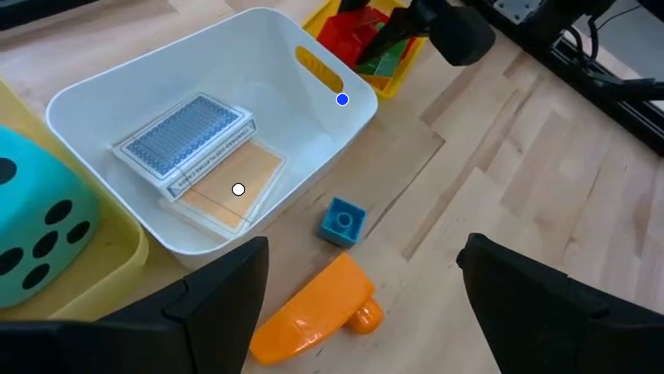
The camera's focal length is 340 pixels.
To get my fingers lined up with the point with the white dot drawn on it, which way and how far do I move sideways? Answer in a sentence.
Centering the tool tip on the point with the white dot drawn on it calls for a sideways translation of 8.7 centimetres to the left.
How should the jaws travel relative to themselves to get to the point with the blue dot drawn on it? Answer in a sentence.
To bring the fingertips to the point with the blue dot drawn on it, the gripper must move 0.4 centimetres to the left, 2.9 centimetres up and 21.0 centimetres forward.
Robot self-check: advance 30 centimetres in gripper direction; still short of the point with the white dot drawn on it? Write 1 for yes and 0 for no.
0
